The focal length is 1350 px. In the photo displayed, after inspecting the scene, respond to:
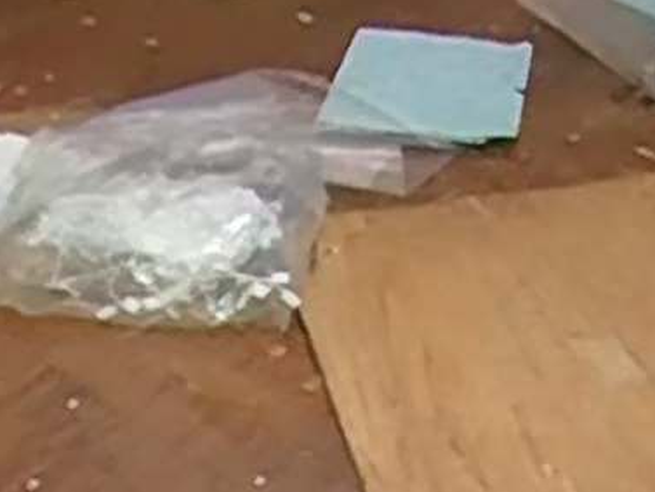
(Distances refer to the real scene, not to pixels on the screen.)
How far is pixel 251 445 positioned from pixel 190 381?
5.4cm

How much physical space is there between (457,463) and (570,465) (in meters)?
0.049

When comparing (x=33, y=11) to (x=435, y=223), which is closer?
(x=435, y=223)

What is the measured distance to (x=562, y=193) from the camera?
0.776 m

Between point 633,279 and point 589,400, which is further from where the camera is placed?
point 633,279

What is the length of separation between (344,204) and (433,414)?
0.192 meters

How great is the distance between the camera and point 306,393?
0.628 metres

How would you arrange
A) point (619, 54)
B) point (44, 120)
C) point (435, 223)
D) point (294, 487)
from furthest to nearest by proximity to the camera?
point (619, 54) → point (44, 120) → point (435, 223) → point (294, 487)

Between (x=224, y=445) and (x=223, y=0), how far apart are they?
0.522 metres

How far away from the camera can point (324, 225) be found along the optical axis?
0.742 metres

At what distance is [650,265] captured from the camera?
2.307 feet

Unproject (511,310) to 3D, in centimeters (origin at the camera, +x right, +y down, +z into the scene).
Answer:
(9.2, 3.2, 67.6)

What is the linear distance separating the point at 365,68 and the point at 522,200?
0.599 feet

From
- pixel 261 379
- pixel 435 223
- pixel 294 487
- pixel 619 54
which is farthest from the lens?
pixel 619 54

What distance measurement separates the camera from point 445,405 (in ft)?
1.992

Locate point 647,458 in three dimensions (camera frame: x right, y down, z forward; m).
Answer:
(0.139, 0.092, 0.583)

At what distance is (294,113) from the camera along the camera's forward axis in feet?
2.838

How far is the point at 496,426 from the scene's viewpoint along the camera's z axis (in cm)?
59.3

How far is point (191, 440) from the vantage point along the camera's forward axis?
609mm

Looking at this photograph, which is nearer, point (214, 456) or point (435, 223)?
point (214, 456)

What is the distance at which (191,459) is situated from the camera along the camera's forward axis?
599 millimetres

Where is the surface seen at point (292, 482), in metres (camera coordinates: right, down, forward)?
(-0.015, 0.102, 0.582)

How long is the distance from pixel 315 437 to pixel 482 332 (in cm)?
10.5
